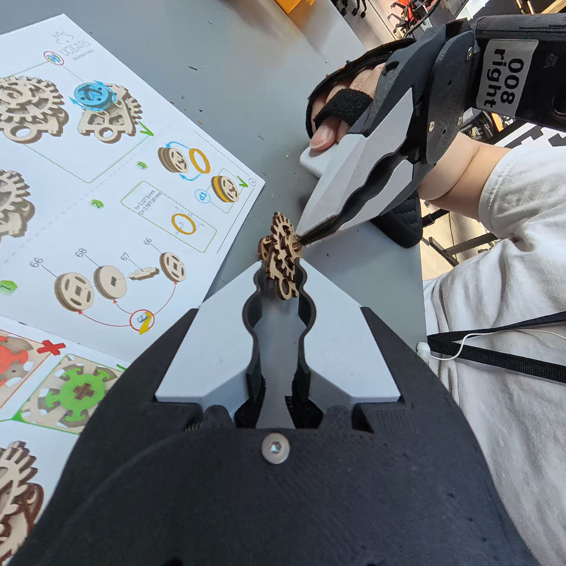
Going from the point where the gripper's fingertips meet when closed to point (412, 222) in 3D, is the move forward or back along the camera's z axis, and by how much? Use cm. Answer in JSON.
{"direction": "forward", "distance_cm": 14.6}

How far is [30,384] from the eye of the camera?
3.17 inches

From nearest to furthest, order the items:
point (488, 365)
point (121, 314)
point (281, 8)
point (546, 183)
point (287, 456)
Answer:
1. point (287, 456)
2. point (121, 314)
3. point (488, 365)
4. point (546, 183)
5. point (281, 8)

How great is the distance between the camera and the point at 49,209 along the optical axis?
0.10m

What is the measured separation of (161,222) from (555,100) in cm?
22.8

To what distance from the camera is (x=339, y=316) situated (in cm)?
9.0

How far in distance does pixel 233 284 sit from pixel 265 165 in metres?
0.13

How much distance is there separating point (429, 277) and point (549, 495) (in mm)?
2123

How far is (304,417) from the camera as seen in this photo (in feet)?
0.48

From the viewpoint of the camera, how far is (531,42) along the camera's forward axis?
126mm

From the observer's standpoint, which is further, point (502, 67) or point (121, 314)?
point (502, 67)

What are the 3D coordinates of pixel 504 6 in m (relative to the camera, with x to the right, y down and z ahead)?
(2.951, -3.695, 3.168)

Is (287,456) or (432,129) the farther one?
(432,129)

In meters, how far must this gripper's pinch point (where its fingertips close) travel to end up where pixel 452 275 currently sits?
0.28

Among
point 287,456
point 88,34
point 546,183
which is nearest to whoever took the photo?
point 287,456

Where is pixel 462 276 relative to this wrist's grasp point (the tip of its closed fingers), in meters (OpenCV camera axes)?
(0.231, 0.005, 0.151)

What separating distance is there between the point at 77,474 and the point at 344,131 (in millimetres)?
192

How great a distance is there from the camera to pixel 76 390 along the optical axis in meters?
0.09

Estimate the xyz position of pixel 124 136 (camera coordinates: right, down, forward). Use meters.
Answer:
(-0.090, -0.083, 0.135)

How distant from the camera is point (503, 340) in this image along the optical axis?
24.3cm

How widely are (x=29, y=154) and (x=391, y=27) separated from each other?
21.968 ft

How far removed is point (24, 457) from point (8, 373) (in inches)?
1.06

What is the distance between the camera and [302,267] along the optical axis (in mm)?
122

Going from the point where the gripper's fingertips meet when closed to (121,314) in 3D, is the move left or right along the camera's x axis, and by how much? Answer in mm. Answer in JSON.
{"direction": "left", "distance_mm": 72}

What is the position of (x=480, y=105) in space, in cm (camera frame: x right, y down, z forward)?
(14.0, -12.6, 16.9)

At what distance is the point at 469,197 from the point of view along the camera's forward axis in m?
0.34

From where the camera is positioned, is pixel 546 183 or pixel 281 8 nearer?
pixel 546 183
